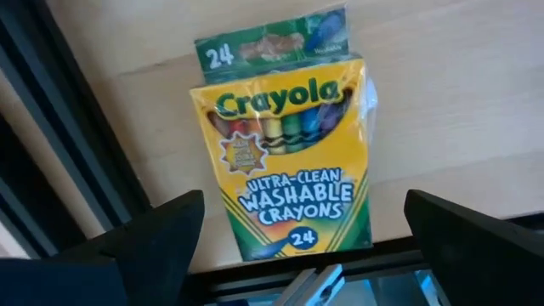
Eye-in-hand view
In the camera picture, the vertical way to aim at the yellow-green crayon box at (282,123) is up.
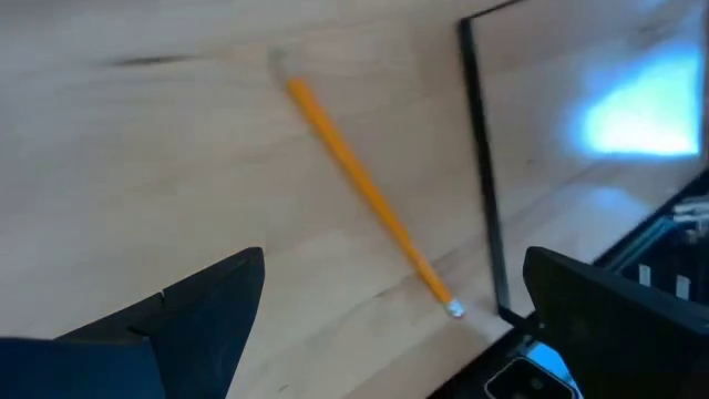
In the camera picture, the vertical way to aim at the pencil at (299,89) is up.
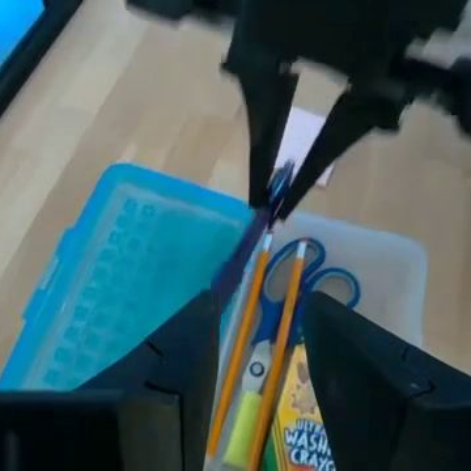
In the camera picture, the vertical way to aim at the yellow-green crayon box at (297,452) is down.
